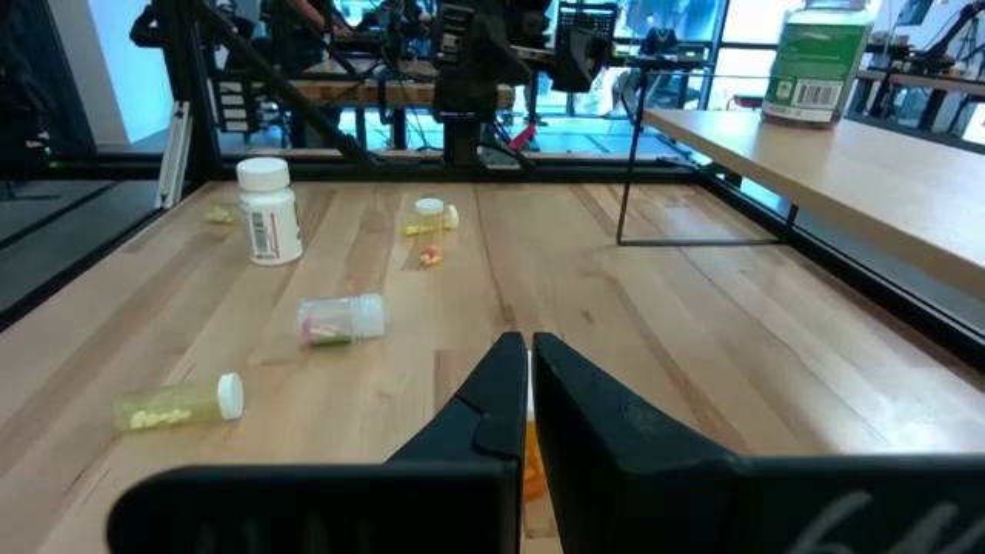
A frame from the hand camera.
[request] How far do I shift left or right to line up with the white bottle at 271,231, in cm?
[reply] Something like 21.7 centimeters left.
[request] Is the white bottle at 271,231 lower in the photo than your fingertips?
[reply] No.
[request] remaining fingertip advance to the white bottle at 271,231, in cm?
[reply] Around 35.4 centimeters forward.
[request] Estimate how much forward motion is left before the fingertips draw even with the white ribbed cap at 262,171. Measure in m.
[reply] 0.352 meters in the pointing direction.
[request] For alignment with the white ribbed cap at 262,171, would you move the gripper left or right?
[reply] Should be left.
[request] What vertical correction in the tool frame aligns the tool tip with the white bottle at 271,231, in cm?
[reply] It's 7.4 centimeters down.
